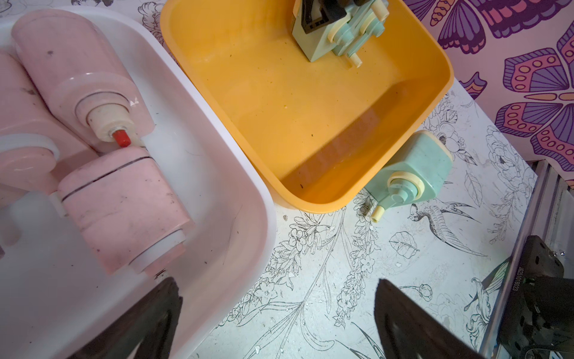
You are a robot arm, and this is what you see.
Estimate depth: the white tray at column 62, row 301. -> I'd say 0.160 metres.
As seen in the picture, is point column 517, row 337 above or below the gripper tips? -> In the picture, point column 517, row 337 is below the gripper tips.
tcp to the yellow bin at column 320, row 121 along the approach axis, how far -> Roughly 0.223 metres.
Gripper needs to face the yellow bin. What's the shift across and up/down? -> Correction is 0.060 metres right and 0.024 metres up.
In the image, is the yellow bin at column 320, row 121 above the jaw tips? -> Yes.
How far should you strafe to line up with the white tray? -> 0.171 metres left, more or less.
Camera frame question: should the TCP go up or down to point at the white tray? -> Go down to aim at the white tray.
